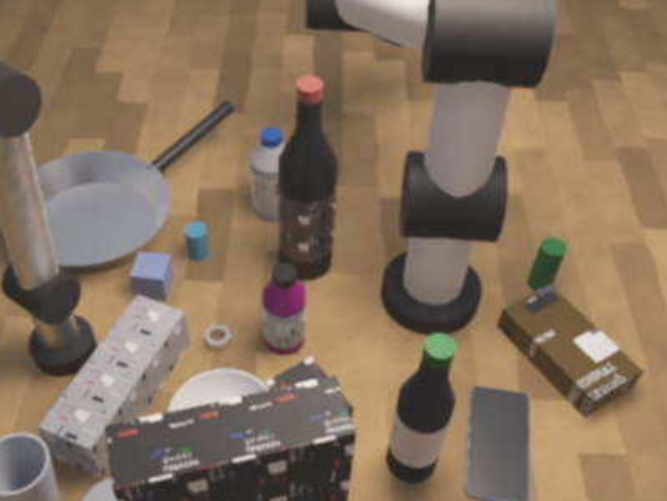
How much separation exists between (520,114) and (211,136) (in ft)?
1.756

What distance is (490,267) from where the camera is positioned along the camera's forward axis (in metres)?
1.123

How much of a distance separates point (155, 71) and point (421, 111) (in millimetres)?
489

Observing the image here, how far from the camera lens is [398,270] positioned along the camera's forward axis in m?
1.064

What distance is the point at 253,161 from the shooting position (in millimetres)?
1102

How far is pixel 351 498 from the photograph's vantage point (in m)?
0.867

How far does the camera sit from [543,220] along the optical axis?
1.194m

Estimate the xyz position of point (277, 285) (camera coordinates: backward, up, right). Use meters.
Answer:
(-0.919, -0.042, -0.067)

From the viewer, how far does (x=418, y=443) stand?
32.11 inches

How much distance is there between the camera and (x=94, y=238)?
1123 millimetres

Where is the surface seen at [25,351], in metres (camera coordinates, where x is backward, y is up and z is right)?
(-0.986, -0.131, -0.402)

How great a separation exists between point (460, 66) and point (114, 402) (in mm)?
520

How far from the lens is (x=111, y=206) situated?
1.170 m

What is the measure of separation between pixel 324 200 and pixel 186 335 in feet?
0.817

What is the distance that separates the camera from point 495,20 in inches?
29.26

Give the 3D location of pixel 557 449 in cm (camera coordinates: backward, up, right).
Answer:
(-92.3, -24.1, 27.0)
